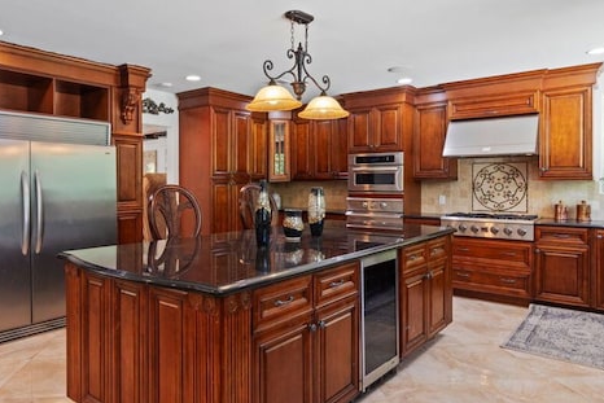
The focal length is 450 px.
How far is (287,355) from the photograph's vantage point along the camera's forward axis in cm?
194

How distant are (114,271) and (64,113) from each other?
2.99 metres

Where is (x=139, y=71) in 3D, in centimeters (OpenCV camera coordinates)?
(-158, -126, 416)

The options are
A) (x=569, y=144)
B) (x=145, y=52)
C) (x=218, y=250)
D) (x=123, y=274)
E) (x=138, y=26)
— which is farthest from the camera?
(x=569, y=144)

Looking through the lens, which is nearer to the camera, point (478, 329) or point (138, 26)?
point (138, 26)

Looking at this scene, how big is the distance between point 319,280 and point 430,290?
1458 mm

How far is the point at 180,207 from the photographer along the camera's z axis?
3017 millimetres

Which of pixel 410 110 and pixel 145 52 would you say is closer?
pixel 145 52

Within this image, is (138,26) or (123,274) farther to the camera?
(138,26)

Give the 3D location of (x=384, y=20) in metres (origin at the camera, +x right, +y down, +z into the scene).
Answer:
(0.56, -1.25, 3.11)

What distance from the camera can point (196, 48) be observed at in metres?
3.64

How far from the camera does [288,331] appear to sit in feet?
6.36

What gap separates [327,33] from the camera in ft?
10.9

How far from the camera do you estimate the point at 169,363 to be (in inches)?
70.3

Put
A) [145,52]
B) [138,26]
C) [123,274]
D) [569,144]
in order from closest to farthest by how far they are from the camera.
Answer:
[123,274] < [138,26] < [145,52] < [569,144]

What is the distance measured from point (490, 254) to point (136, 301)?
12.9 feet

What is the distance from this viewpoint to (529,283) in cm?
465

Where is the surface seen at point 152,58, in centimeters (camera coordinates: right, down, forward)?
(-137, -130, 393)

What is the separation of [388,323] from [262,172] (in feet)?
11.8

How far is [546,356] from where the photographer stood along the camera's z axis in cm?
337

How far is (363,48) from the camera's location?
3767 millimetres

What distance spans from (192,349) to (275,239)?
1324 millimetres

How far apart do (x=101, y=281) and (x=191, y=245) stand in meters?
0.64
